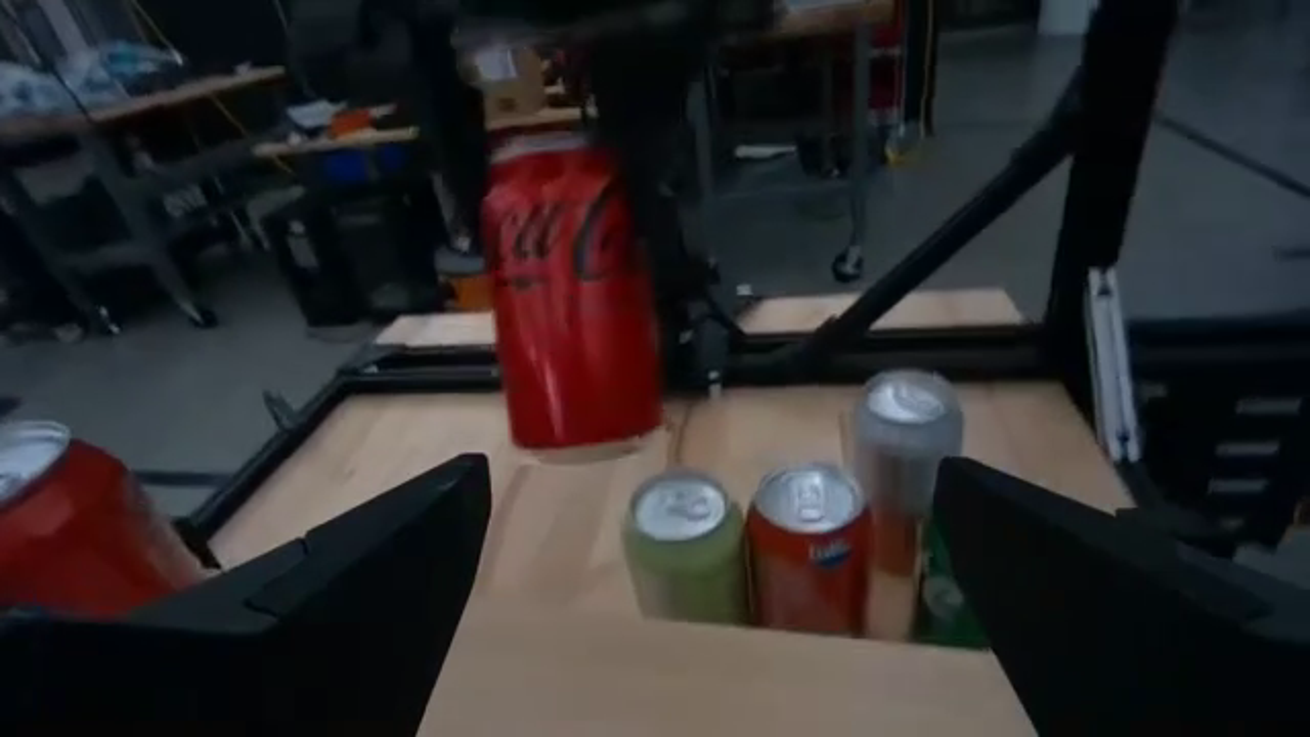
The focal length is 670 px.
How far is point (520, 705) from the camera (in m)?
0.232
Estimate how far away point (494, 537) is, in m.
0.510
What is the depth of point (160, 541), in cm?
20.8
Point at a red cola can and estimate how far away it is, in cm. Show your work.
Pixel: (570, 277)
Edges: (493, 298), (650, 279)
Span in the image = √((650 − 493)² + (298 − 279)²) = 158 px
Physical span ≈ 6.3 cm
Distance = focal length × physical span / span in the image = 670 × 6.3 / 158 = 26.7 cm
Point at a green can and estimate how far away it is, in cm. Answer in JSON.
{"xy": [948, 625], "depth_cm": 31.9}
